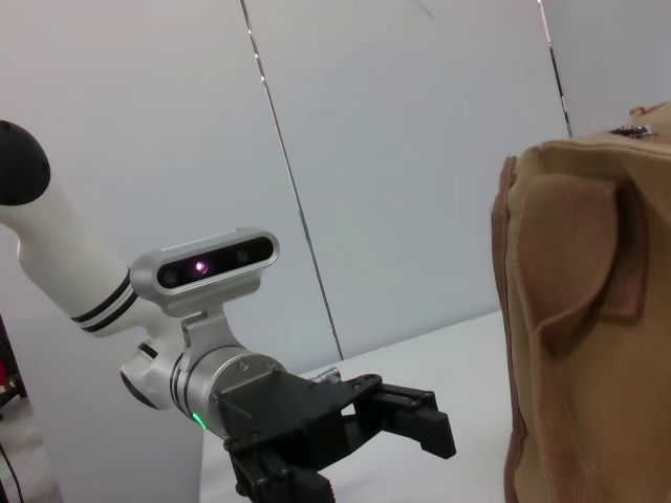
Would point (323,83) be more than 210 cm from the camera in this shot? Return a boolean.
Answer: False
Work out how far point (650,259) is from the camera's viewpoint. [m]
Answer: 0.284 m.
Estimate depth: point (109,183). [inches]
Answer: 33.6 in.
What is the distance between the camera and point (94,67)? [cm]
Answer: 82.9 cm.
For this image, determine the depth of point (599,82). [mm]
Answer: 832 mm.
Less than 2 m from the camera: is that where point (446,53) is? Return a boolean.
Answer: True
